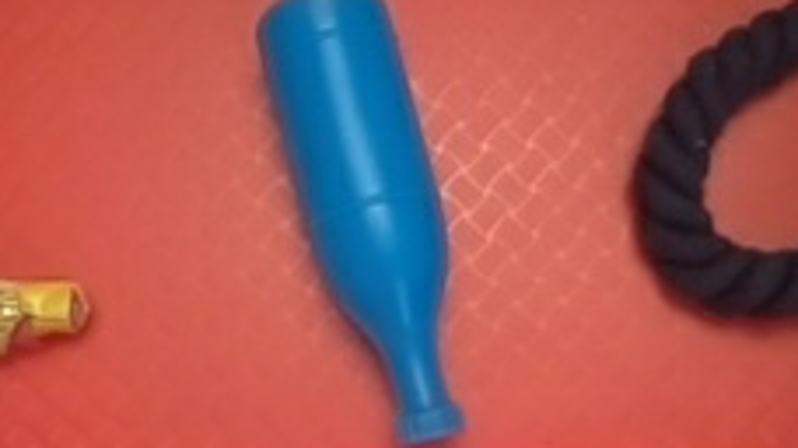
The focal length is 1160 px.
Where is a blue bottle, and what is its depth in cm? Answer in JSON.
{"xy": [355, 208], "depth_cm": 27.9}
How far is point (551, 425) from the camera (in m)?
0.296
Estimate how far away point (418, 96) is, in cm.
30.3
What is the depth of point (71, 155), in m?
0.302
